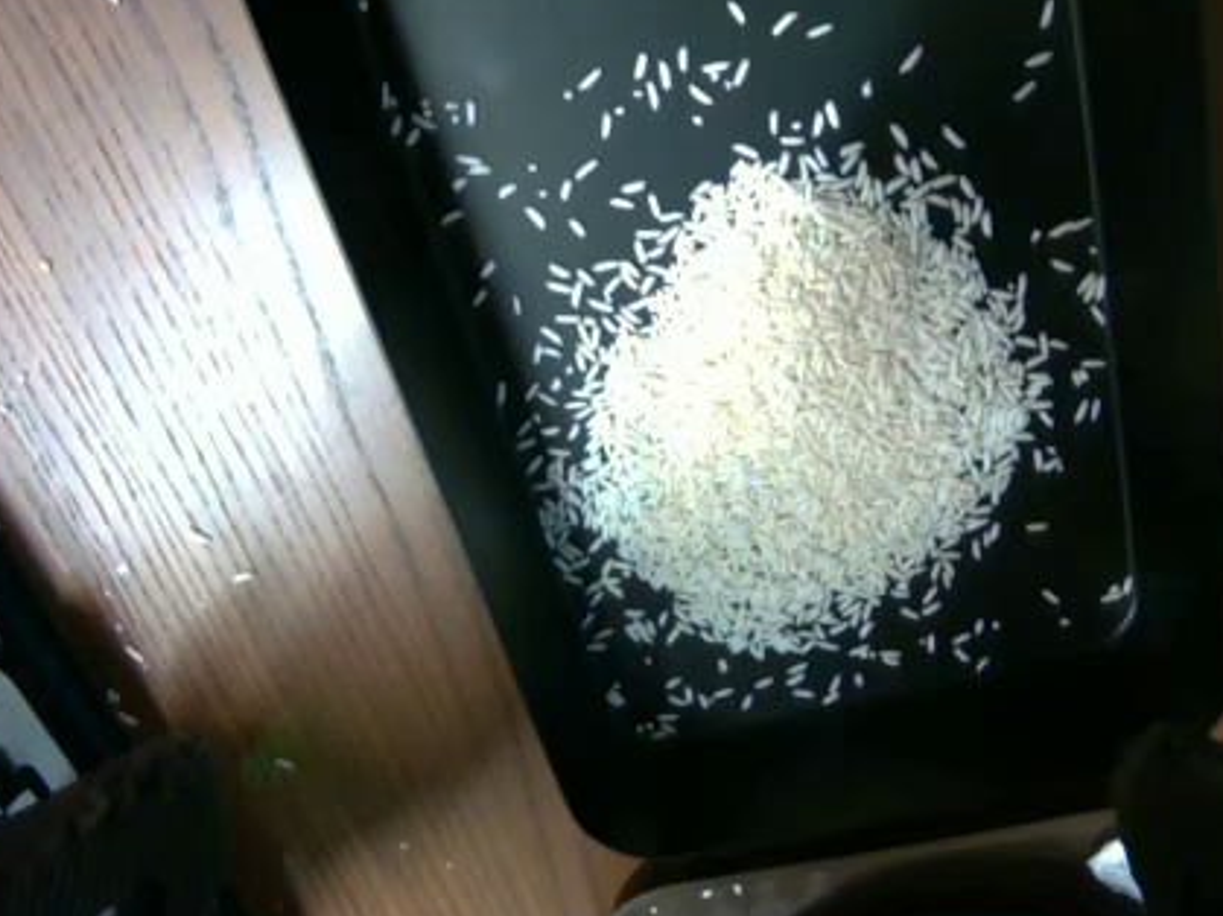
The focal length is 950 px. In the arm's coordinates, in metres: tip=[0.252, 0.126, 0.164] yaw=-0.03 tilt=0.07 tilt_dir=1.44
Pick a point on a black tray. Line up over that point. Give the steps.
Black tray: at (427, 4)
Where the gripper would land: (655, 330)
Error right in the image ≈ -0.055 m
Error up in the image ≈ 0.079 m
Image right, in the arm's axes = (cos(yaw), sin(yaw)) = (cos(-0.03), sin(-0.03)) = (1.000, -0.030)
Image up, in the arm's axes = (-sin(yaw), cos(yaw)) = (0.030, 1.000)
Move = error right × image right + error up × image up = -0.055 × (1.000, -0.030) + 0.079 × (0.030, 1.000) = (-0.053, 0.081) m
Goal = tip + move = (0.252, 0.126) + (-0.053, 0.081) = (0.199, 0.207) m
Distance to move = √((-0.053)² + 0.081²) = 0.097 m
Lined up to begin with (within 0.02 m)? 0.097 ≥ 0.02, so no
